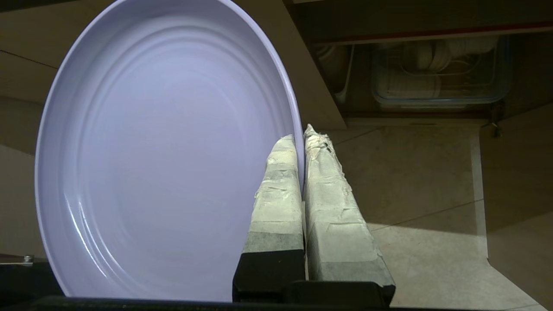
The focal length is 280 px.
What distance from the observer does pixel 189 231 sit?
0.17 m

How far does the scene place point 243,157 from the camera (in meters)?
0.16

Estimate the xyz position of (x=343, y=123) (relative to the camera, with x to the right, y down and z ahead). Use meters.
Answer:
(0.200, -0.101, 0.841)

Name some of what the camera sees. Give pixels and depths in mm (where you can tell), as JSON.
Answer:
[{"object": "clear bin", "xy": [441, 71]}, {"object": "lavender dish", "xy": [164, 150], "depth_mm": 181}]

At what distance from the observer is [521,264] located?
0.64m

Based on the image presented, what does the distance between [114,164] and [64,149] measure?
0.04 m

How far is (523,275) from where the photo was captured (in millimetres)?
633

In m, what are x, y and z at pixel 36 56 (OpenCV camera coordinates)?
(-0.318, -0.133, 0.366)

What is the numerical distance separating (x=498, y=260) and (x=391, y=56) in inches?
24.56

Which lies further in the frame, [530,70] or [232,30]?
[530,70]

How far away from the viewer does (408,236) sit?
3.091 ft

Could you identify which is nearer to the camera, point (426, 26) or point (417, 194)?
point (426, 26)

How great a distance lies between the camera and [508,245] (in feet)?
2.27

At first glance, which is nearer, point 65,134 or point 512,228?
point 65,134

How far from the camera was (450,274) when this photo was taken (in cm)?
89.1

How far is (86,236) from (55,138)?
0.07 metres

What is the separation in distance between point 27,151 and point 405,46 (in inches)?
43.23

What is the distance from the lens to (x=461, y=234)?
0.89 m
